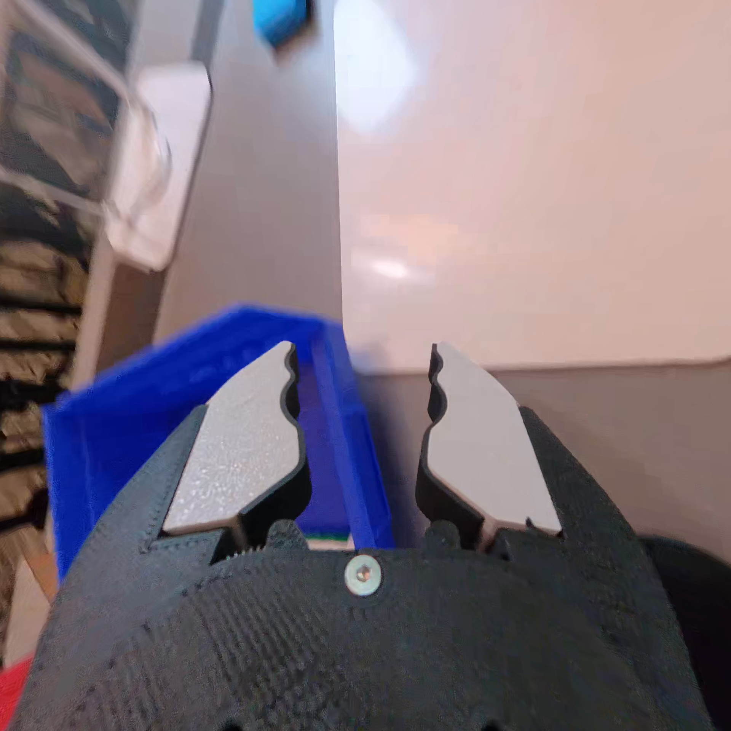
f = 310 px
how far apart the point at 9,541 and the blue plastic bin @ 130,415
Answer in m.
Approximately 4.159 metres.
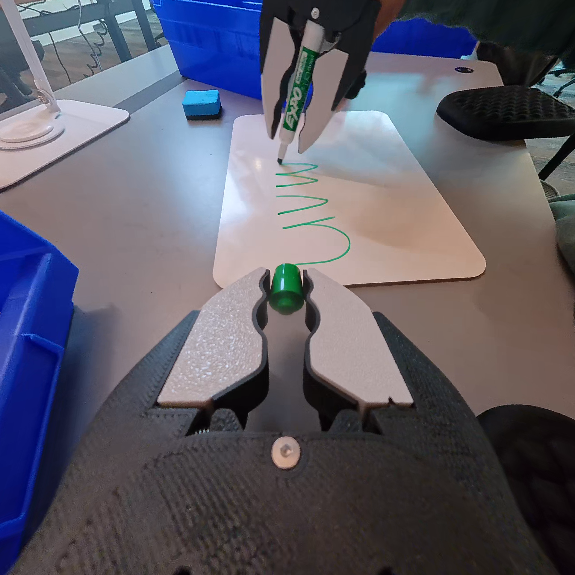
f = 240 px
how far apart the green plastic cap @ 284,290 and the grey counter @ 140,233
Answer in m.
Approximately 0.185 metres.
